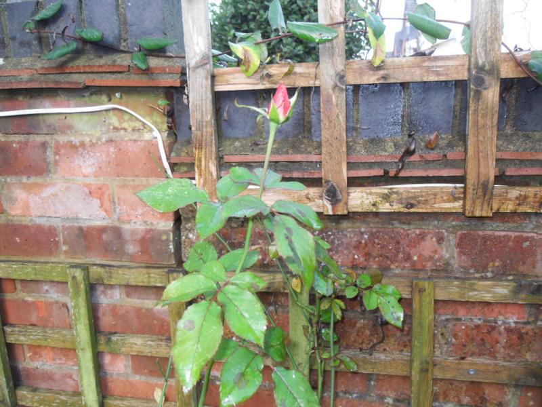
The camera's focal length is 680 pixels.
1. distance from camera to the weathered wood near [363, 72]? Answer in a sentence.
The range from the camera to the weathered wood near [363, 72] is 1.09 m.
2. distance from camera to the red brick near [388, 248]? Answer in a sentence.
The range from the camera to the red brick near [388, 248] is 1.16 m.
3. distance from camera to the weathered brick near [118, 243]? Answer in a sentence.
The range from the camera to the weathered brick near [118, 243] is 1.24 m.
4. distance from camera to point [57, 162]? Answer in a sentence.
The range from the camera to point [57, 162] is 1.24 m.
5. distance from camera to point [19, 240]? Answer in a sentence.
The range from the camera to point [19, 240] is 1.29 m.
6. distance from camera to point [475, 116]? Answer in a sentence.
The range from the camera to point [475, 116] is 1.07 m.
